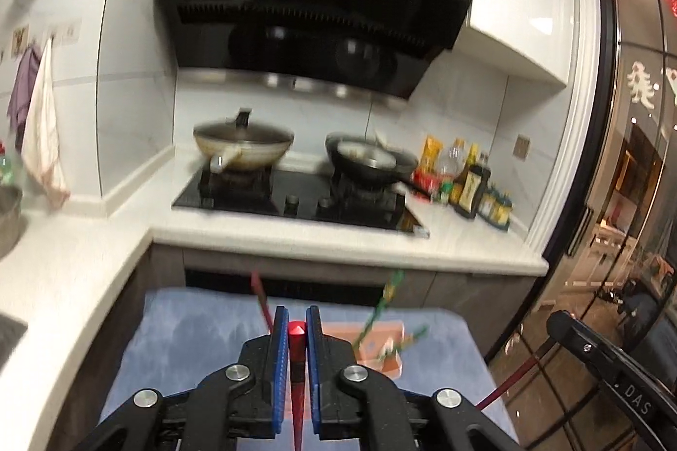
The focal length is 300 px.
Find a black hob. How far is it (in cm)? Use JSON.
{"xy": [275, 192], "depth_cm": 95.0}
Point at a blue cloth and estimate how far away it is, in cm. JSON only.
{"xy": [191, 332], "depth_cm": 50.3}
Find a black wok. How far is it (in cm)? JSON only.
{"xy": [370, 170], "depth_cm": 86.6}
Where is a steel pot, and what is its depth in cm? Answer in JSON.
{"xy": [235, 144], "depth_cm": 79.1}
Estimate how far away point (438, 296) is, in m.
0.867
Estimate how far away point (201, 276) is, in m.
0.776
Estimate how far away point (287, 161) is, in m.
1.201
